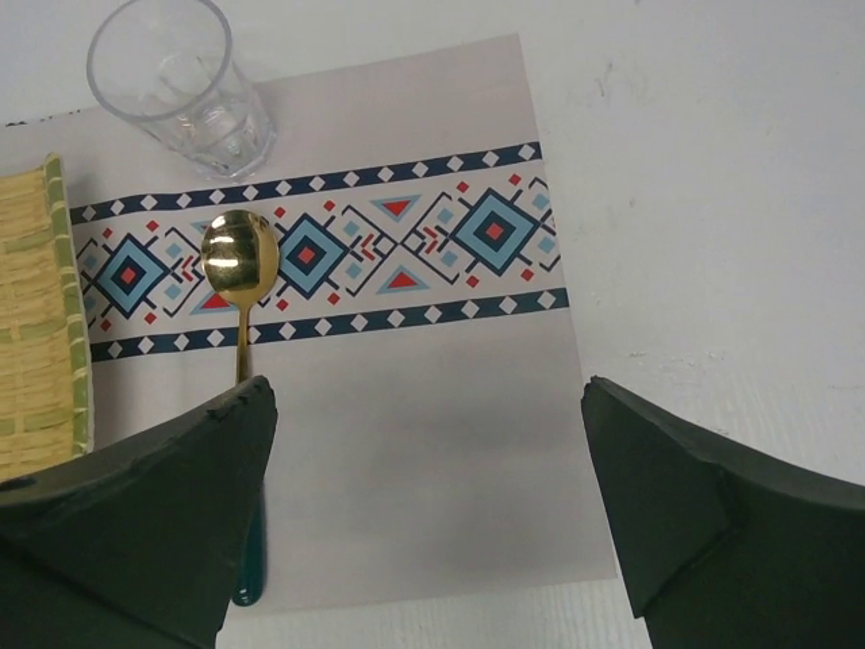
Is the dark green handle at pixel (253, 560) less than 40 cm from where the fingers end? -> Yes
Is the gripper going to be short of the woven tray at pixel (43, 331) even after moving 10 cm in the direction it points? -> No
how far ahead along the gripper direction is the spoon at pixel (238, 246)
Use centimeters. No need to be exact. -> 11 cm more.
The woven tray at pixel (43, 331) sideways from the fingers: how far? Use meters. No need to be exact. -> 0.19 m to the left, more or less.
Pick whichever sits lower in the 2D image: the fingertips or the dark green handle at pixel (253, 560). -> The dark green handle at pixel (253, 560) is lower in the 2D image.
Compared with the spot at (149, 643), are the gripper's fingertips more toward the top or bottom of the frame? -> The gripper's fingertips are closer to the top edge than the spot at (149, 643).
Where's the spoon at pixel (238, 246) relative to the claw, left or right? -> Left for the spoon at pixel (238, 246).
